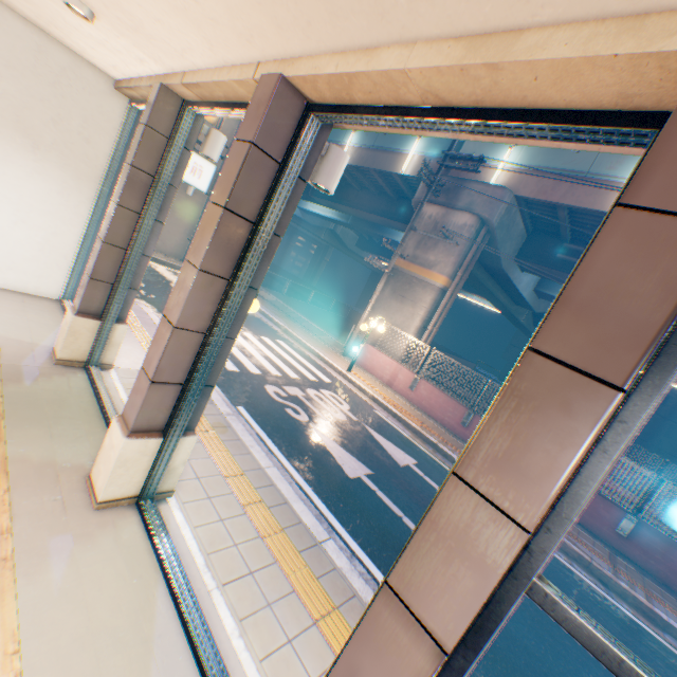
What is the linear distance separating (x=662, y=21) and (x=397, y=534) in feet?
20.0

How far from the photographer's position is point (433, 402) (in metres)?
12.4

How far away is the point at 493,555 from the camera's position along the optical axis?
121 centimetres

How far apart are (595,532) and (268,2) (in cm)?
1245

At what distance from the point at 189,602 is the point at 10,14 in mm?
8362

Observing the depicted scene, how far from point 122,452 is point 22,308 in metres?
4.95

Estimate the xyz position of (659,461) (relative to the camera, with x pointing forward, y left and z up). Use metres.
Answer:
(16.19, -15.35, -5.89)

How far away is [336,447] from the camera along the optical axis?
730 centimetres

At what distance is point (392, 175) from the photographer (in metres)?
18.5

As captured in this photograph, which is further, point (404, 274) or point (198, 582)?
point (404, 274)

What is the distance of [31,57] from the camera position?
17.9ft

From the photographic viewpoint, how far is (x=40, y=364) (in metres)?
4.90

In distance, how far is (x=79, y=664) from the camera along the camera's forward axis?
2248 millimetres

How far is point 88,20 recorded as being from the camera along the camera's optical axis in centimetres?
384

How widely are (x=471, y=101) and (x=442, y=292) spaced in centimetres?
1394

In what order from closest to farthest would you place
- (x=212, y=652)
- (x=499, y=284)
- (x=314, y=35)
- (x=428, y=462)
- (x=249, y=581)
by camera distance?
(x=314, y=35) → (x=212, y=652) → (x=249, y=581) → (x=428, y=462) → (x=499, y=284)

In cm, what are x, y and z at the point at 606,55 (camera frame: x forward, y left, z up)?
(131, -103, 109)

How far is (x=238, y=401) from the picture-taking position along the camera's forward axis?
7.16 meters

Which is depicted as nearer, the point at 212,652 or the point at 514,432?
the point at 514,432

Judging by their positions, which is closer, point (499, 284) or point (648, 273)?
point (648, 273)

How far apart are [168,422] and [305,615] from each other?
7.59 feet

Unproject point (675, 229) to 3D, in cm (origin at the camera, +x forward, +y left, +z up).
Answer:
(107, -106, 35)

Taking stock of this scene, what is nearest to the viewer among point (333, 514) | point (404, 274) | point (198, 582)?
point (198, 582)
